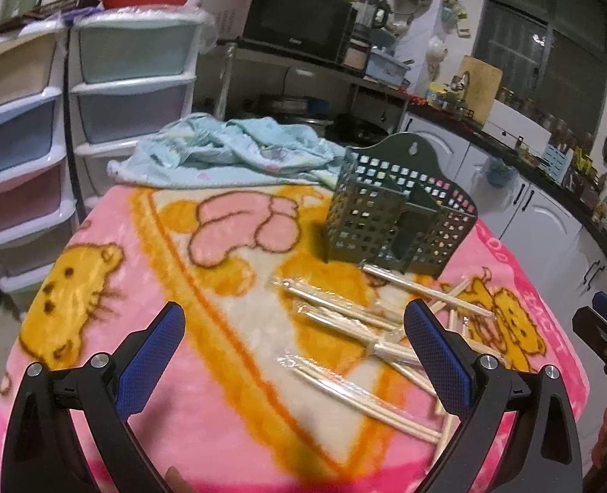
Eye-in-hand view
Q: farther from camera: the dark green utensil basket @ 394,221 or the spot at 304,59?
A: The spot at 304,59
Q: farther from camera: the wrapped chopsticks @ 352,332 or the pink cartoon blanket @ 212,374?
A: The wrapped chopsticks
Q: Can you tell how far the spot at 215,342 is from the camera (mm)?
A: 204 millimetres
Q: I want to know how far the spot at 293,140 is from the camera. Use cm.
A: 50.0 centimetres
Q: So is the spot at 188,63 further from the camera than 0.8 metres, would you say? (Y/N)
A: N
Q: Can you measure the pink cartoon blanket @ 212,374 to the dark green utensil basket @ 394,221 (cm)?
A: 23.8 centimetres
